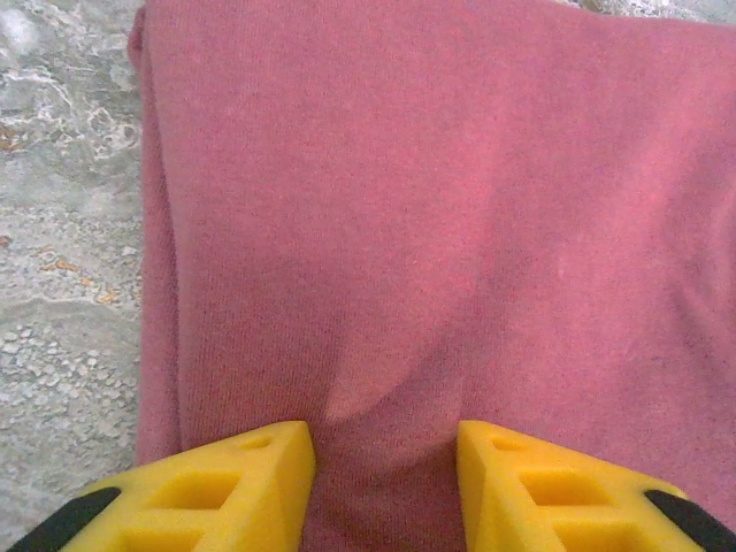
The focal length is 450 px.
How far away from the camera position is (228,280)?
0.297ft

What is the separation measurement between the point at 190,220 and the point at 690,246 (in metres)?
0.131

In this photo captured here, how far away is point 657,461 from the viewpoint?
0.379ft

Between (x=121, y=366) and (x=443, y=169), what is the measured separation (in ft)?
0.271

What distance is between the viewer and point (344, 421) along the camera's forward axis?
0.092 m

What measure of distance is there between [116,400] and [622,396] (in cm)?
11.7

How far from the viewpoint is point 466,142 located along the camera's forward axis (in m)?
0.111

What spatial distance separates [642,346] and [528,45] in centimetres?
8.6

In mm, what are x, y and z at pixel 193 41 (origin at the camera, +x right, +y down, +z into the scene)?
(-39, -51, 96)

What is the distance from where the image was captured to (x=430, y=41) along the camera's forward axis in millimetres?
112

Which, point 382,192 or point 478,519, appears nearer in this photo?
point 478,519

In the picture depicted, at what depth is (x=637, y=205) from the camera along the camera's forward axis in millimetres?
122

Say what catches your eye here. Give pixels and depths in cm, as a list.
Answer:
- maroon cloth (437,207): 10.6 cm

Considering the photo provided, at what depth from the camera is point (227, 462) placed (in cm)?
7.2

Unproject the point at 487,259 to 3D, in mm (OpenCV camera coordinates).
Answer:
(27, -4, 107)

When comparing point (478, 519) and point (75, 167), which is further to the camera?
point (75, 167)

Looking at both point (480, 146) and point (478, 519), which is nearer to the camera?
point (478, 519)

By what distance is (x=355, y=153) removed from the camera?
10.3 centimetres
